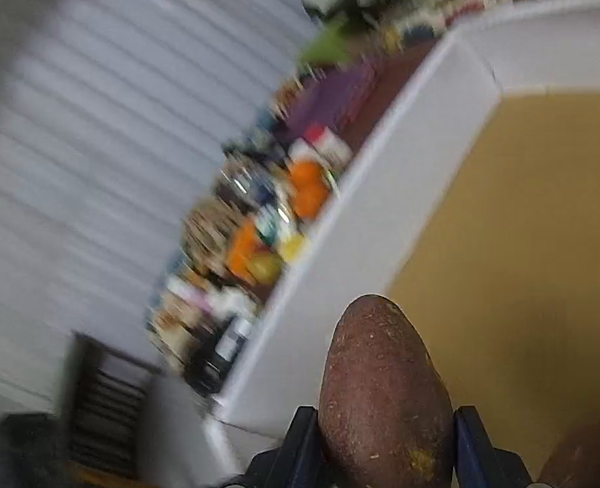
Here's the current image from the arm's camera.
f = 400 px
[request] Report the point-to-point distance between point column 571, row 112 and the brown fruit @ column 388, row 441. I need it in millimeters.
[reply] 357
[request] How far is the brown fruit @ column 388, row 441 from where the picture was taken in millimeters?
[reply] 88
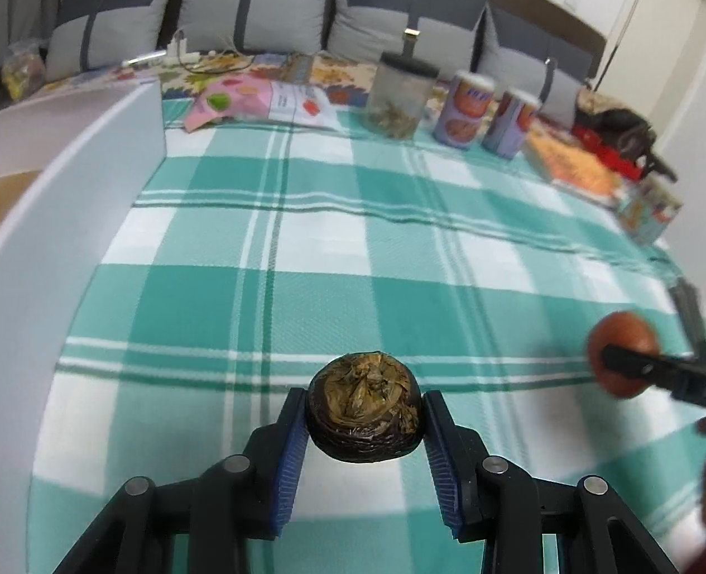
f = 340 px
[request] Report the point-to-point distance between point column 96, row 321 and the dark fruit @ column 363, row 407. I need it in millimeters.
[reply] 217
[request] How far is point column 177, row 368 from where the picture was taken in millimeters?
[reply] 196
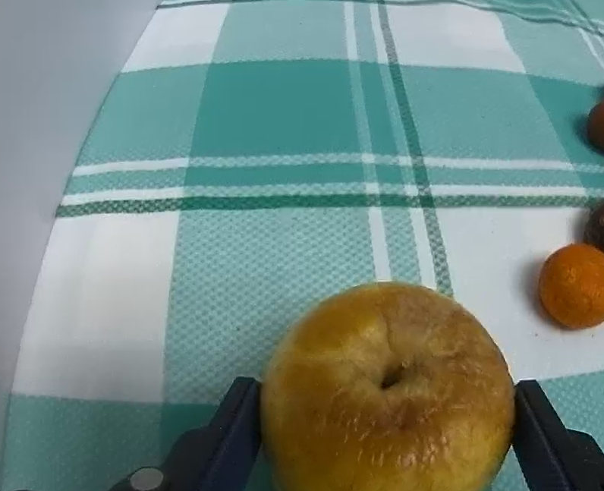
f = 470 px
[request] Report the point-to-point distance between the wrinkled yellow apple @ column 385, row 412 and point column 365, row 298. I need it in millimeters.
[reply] 28
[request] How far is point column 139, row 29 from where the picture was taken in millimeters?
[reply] 258
